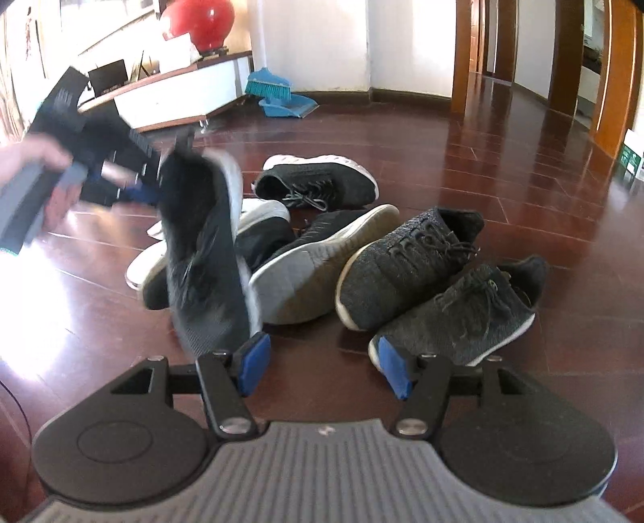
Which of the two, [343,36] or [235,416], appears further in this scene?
[343,36]

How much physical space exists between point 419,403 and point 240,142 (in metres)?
1.087

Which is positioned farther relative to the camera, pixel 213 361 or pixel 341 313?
pixel 341 313

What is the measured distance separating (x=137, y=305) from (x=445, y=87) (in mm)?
1503

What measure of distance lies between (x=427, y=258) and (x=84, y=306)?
615 mm

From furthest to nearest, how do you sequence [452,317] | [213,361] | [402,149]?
[402,149] > [452,317] > [213,361]

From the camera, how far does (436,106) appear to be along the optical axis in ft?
4.069

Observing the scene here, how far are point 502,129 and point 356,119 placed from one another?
2.220ft

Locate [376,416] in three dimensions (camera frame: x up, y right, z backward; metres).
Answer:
(-0.167, 0.059, -0.304)

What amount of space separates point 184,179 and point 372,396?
304 mm

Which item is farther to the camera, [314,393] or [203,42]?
[203,42]

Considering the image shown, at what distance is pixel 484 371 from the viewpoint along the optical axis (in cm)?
7.6

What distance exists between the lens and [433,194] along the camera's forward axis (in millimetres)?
639

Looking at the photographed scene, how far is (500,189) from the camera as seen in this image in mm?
658

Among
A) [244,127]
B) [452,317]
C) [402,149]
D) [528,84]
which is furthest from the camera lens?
[528,84]

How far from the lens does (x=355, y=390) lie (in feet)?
1.081

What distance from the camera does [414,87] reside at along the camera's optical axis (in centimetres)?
121.8

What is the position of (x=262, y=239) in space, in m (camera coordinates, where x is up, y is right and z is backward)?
(0.040, -0.087, -0.410)

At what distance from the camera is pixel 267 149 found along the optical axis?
894 mm

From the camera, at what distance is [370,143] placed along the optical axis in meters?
0.888

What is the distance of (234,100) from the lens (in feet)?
4.008

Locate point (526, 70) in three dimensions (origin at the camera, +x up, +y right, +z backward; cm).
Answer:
(217.9, 222.3, -216.0)

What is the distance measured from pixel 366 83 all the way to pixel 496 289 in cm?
127.8
